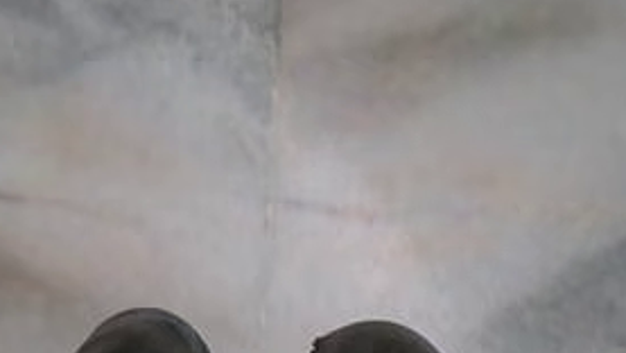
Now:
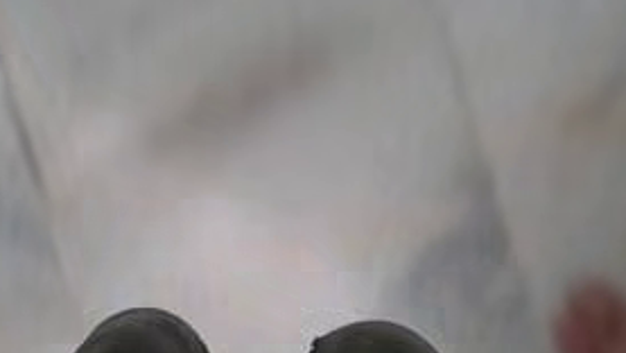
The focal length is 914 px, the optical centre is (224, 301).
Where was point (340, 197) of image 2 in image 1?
[561, 158]
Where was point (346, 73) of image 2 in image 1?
[611, 42]
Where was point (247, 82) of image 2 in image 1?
[512, 17]
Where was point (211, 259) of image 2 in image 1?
[416, 170]
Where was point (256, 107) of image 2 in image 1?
[512, 43]
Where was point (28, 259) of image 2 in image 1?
[245, 106]
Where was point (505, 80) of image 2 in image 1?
out of view
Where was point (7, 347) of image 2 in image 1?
[196, 181]
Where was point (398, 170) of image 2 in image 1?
out of view
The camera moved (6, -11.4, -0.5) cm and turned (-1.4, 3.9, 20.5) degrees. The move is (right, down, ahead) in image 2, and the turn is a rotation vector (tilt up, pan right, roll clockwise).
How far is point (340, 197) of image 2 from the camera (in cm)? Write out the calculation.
Match in image 1: (561, 158)
Lens distortion: small
Corrected for the turn = (561, 158) rotated by (1.4, -3.9, -20.5) degrees = (421, 42)
Disparity in y = 42 − 197 = -155 px
Pixels from centre = 42 − 301 = -259 px
Depth = (focal length × move down − pixels from centre × move ahead) / disparity = (914 × (-11.4) − (-259) × (-0.5)) / (-155) = (-10419.6 − 129.5) / (-155) = -10549.1 / (-155) = 68.1 cm
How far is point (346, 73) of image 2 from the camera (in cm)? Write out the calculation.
Match in image 1: (611, 42)
Lens distortion: small
Corrected for the turn = (611, 42) rotated by (1.4, -3.9, -20.5) degrees = (428, -83)
Disparity in y = -83 − 73 = -156 px
Pixels from centre = -83 − 301 = -384 px
Depth = (focal length × move down − pixels from centre × move ahead) / disparity = (914 × (-11.4) − (-384) × (-0.5)) / (-156) = (-10419.6 − 192) / (-156) = -10611.6 / (-156) = 68.0 cm
